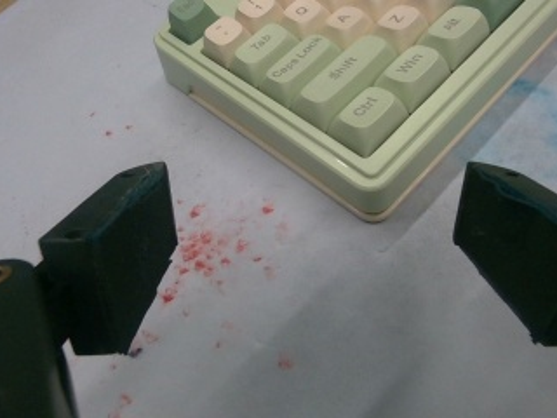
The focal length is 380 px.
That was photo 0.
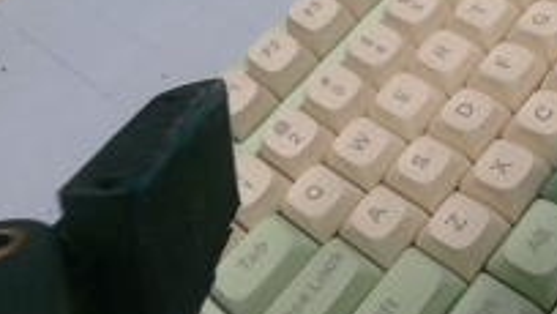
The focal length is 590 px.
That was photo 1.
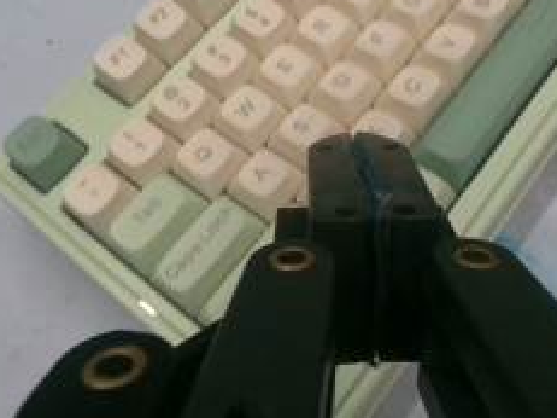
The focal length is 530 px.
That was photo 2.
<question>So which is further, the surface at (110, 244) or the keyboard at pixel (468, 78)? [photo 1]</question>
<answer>the keyboard at pixel (468, 78)</answer>
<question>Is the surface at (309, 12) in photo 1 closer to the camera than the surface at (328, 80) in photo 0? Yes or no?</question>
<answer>no</answer>
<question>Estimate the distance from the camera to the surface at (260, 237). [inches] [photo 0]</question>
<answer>5.7 inches</answer>
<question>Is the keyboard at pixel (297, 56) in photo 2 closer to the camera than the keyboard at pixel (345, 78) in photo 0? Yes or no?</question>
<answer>no</answer>
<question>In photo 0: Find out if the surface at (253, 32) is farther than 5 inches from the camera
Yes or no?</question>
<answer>yes</answer>
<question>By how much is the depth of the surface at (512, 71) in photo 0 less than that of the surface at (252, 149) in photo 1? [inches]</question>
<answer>1.8 inches</answer>
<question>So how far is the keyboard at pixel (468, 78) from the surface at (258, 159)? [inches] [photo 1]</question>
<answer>2.6 inches</answer>
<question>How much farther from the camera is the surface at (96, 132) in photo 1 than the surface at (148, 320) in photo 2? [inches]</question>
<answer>4.9 inches</answer>
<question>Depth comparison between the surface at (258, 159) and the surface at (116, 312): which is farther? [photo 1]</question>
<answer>the surface at (258, 159)</answer>
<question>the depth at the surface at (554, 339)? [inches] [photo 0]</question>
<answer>2.8 inches</answer>
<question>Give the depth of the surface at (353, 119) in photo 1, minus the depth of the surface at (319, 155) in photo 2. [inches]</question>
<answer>2.6 inches</answer>
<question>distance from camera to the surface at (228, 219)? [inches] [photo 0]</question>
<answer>6.0 inches</answer>
